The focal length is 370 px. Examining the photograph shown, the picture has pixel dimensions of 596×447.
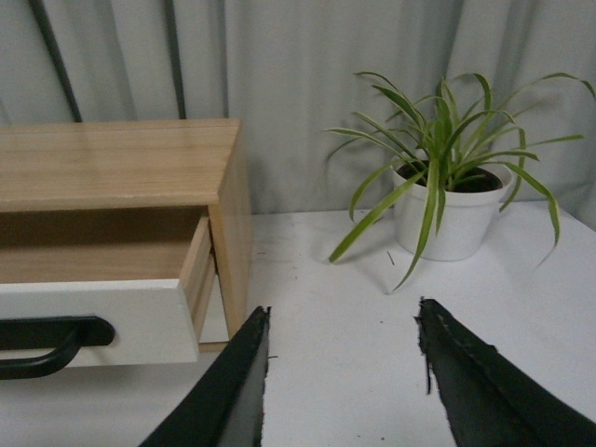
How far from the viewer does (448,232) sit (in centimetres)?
54.9

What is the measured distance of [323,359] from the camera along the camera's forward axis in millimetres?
431

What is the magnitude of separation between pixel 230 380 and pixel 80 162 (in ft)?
1.376

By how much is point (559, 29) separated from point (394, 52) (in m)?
0.247

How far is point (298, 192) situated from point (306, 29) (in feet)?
0.898

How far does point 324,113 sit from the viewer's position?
61.3 cm

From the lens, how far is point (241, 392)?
2.80 inches

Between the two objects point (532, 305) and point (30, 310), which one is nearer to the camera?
point (30, 310)

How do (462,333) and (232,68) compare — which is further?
(232,68)

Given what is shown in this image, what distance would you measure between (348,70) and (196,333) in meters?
0.468

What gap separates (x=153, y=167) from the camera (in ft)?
1.277

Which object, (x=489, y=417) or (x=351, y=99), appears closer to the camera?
(x=489, y=417)

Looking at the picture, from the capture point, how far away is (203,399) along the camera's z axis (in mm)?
67

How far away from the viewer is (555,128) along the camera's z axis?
2.093ft

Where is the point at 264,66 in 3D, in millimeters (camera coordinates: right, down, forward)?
(-51, -246, 563)

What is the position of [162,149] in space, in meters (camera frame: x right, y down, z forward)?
(-0.162, -0.094, 0.440)

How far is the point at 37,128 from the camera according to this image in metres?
0.530

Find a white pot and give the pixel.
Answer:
(447, 219)
